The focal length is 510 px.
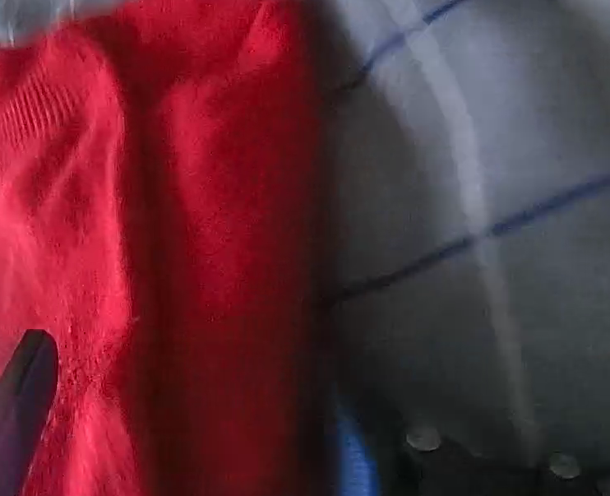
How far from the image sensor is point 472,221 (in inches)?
3.84

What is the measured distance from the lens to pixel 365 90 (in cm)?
11.7

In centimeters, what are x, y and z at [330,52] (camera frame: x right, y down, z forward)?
(0.8, -5.0, 12.5)

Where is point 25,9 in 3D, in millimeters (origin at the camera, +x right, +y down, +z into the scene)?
(-154, -138, 236)

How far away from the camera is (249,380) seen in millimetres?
98

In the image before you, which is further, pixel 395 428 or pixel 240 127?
pixel 240 127

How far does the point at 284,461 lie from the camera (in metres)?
0.096

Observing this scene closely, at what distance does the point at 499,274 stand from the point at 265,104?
0.215ft

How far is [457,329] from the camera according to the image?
95 mm

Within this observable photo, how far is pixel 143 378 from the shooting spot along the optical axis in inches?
3.76

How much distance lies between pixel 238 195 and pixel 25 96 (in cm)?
14.1

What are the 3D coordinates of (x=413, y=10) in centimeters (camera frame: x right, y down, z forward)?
(2.9, -5.5, 11.2)

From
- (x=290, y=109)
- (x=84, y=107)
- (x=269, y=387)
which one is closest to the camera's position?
(x=269, y=387)

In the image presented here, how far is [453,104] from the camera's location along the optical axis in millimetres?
103

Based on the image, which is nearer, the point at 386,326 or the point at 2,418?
the point at 2,418

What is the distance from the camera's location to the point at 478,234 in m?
0.097

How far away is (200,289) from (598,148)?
85 millimetres

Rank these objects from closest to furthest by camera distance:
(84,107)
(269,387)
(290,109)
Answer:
(269,387), (290,109), (84,107)

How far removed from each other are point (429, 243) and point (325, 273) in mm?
25

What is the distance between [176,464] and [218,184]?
0.059m

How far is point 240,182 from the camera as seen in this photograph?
0.109 metres

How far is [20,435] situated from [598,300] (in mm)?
109

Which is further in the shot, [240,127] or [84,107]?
[84,107]
